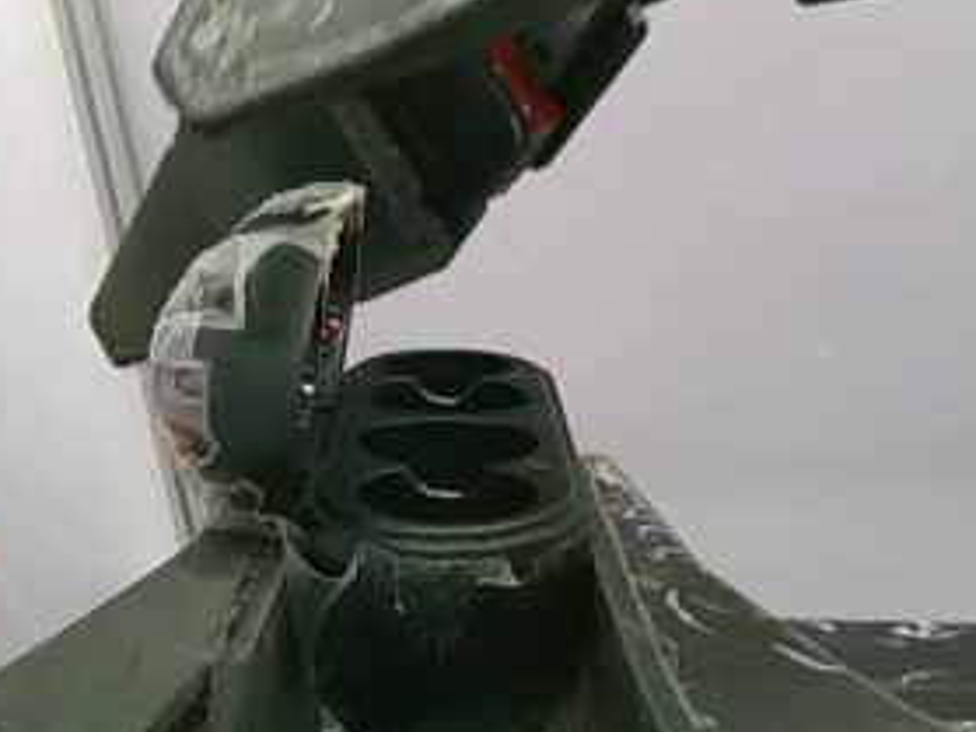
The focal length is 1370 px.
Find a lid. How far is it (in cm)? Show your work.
Pixel: (250, 337)
Edges: (225, 504), (273, 196)
Size in pixels = sqrt((273 - 225)^2 + (504 - 196)^2) = 312 px
Actual size ≈ 2.9 cm
Depth = focal length * actual size / size in pixels = 1370 * 2.9 / 312 = 12.7 cm
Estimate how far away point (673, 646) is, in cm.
9.2
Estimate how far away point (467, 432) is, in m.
0.137
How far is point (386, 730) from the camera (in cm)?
11.3
